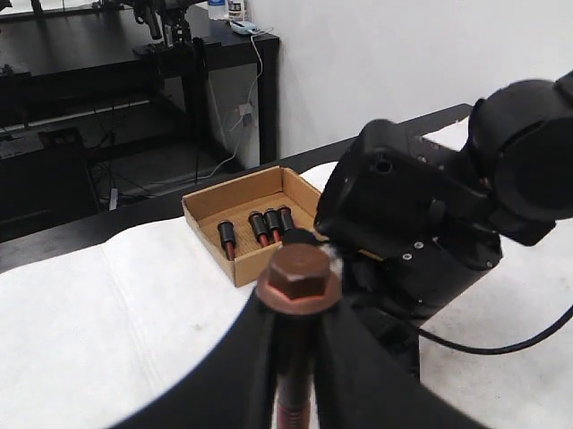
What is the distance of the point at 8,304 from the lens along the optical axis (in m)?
0.473

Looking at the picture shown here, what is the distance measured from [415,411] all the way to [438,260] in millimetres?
210

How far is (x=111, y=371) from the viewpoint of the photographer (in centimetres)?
40.3

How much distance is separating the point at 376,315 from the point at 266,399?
0.222 m

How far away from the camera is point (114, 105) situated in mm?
2488

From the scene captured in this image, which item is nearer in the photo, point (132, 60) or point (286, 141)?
point (132, 60)

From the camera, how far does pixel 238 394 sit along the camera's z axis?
0.069 m

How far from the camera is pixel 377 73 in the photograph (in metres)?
1.132

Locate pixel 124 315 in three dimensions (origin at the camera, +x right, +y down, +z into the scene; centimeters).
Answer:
(-16.9, 12.4, 45.9)

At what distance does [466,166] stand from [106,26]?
5.433 feet

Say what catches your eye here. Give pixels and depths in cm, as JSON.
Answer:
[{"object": "copper bolt", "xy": [297, 280], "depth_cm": 9.6}, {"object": "box", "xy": [208, 206], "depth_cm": 59.6}]

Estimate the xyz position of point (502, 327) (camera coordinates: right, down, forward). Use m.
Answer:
(0.213, 0.132, 0.443)

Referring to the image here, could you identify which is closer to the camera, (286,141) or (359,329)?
(359,329)

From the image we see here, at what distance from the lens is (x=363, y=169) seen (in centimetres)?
24.1

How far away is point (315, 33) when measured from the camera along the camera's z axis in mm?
1296

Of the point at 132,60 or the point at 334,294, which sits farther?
the point at 132,60

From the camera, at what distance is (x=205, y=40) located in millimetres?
1399

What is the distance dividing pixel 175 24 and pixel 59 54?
0.354 m
